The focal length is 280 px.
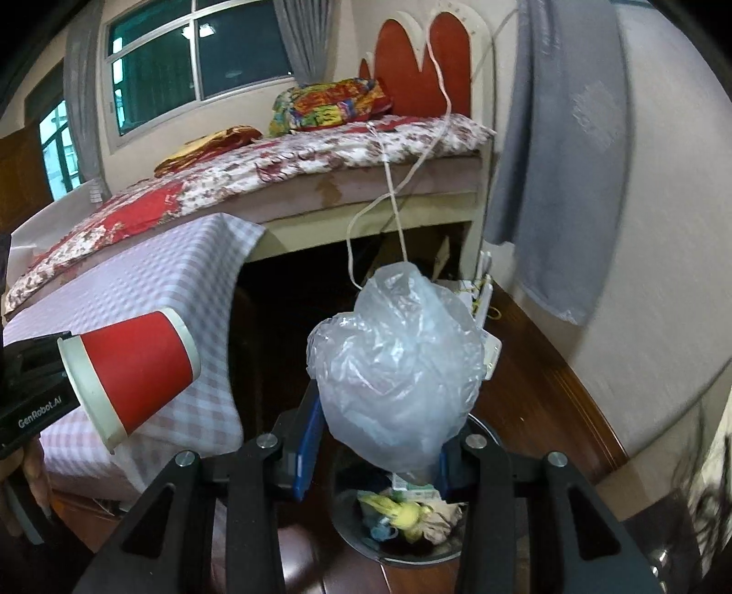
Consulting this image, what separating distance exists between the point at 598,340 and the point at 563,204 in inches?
13.75

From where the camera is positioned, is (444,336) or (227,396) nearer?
(444,336)

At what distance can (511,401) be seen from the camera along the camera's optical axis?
0.613 metres

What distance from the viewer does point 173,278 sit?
12.65 inches

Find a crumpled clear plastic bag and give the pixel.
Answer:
(397, 370)

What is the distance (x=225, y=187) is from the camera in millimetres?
526

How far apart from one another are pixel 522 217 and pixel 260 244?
0.600 metres

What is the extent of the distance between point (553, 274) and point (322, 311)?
0.696m

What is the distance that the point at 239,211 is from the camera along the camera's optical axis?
0.571 m

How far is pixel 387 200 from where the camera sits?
66.3 cm

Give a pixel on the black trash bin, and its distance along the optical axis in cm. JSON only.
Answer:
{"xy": [357, 540], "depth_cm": 25.0}

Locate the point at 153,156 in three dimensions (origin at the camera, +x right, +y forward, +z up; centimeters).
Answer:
(-168.6, 144.1, 124.2)

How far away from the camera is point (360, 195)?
638 millimetres

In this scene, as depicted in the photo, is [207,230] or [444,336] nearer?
[444,336]

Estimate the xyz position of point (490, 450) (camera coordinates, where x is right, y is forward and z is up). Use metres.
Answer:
(0.035, 0.069, -0.039)

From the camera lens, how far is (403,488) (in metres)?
0.382

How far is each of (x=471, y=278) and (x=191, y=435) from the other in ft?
3.081

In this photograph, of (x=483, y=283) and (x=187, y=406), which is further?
(x=483, y=283)

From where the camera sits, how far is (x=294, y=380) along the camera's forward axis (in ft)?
2.347
